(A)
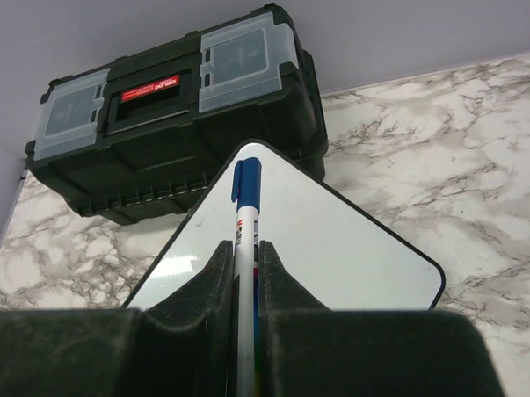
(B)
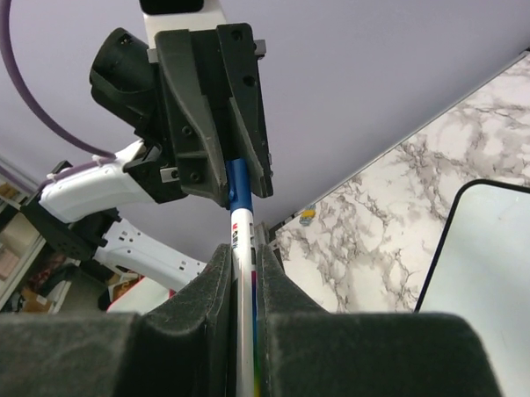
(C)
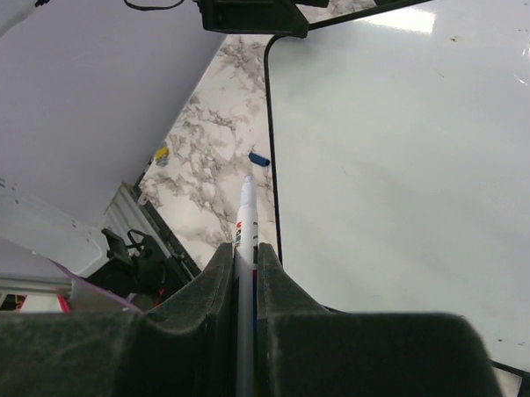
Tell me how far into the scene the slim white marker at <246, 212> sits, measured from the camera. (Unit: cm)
15.6 cm
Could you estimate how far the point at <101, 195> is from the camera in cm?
79.6 cm
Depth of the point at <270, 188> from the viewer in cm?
53.5 cm
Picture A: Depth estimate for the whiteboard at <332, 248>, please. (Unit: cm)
38.2 cm
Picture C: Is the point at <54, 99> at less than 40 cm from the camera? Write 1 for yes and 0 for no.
0
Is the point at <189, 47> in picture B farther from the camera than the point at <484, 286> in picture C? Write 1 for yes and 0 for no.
0
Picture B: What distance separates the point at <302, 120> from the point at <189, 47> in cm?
56.4 cm
